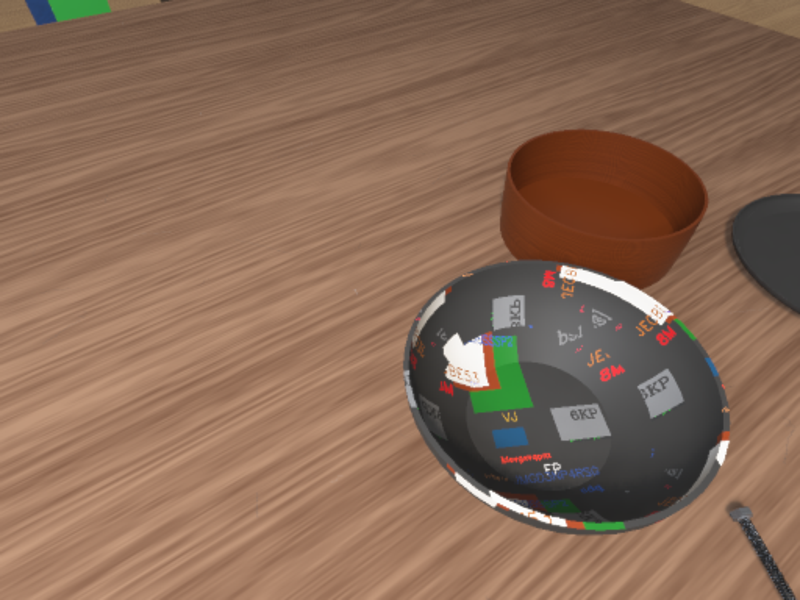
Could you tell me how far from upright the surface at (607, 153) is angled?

1 degree.

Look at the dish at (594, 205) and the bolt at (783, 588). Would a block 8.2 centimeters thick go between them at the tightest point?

Yes.

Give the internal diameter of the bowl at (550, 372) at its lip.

15.0 centimeters.

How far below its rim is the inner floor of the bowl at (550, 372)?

5.3 centimeters.

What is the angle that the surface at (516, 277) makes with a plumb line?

13 degrees.

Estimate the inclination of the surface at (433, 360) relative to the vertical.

34 degrees.

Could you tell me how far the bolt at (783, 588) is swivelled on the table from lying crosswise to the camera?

82 degrees.

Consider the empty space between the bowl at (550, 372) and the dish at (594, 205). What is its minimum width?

4.2 centimeters.

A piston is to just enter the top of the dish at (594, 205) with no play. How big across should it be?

13.9 centimeters.

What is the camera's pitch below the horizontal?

47 degrees.

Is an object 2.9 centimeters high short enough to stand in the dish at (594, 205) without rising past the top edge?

Yes.

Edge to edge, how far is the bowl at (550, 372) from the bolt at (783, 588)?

4.3 centimeters.

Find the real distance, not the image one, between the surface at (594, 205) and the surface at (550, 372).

18.4 centimeters.

